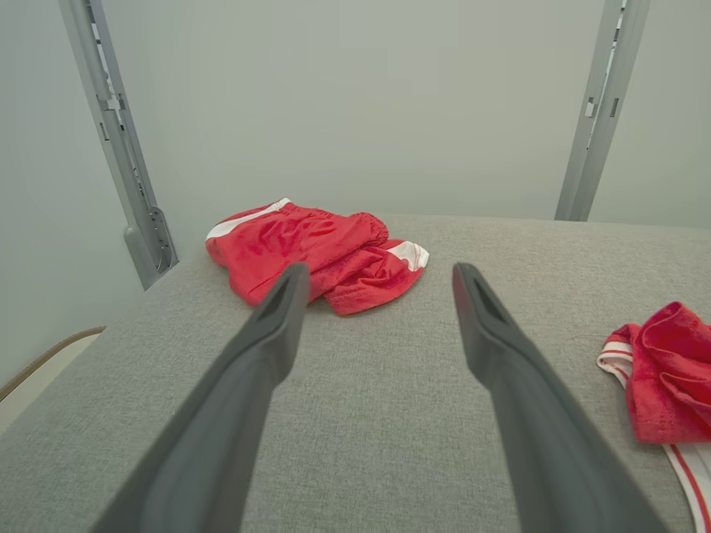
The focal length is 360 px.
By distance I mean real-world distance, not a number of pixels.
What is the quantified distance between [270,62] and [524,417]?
0.809 metres

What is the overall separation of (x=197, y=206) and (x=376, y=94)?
0.515m

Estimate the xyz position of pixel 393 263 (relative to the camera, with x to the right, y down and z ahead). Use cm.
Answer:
(3.8, -0.3, 35.3)

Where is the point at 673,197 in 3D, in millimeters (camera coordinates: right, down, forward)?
(677, -147, 731)

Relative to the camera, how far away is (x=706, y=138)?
665 mm

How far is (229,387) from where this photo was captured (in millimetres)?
69

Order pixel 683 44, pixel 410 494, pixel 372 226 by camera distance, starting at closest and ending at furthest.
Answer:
1. pixel 410 494
2. pixel 372 226
3. pixel 683 44

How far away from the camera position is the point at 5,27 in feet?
1.623

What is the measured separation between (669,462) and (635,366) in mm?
57

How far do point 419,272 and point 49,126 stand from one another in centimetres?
66.1

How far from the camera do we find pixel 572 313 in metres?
0.311

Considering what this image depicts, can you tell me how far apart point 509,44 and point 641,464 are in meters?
0.696

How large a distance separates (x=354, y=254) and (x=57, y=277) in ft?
1.914

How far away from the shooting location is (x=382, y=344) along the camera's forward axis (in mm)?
292

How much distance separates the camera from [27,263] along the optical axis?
1.850ft

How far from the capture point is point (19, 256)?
55.2 cm

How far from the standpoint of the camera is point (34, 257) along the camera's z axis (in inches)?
22.73

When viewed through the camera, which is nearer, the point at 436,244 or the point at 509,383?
the point at 509,383

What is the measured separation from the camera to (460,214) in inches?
32.41

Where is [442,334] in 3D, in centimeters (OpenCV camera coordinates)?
(7.2, 5.6, 29.8)

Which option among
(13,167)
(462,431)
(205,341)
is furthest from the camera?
(13,167)
